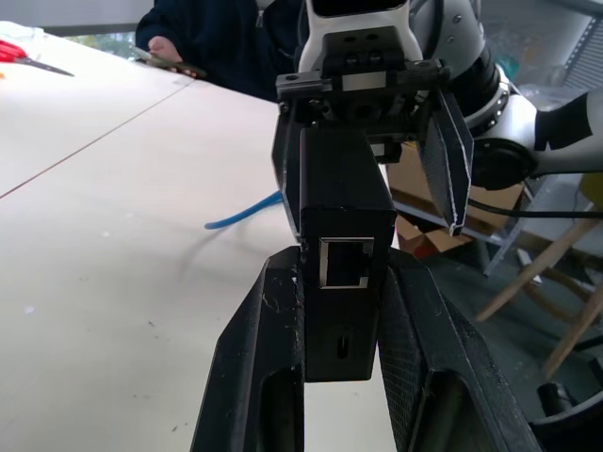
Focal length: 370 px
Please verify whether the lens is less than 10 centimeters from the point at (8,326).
no
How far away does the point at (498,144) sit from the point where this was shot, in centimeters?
The point at (498,144) sits about 27.6 centimeters away.
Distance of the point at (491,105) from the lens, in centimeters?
About 26.5 centimeters.
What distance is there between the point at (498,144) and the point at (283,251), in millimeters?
Estimated: 247 millimeters.
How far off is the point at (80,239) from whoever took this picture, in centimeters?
I'd estimate 30.3 centimeters.
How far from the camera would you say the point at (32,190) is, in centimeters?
Around 33.5 centimeters.
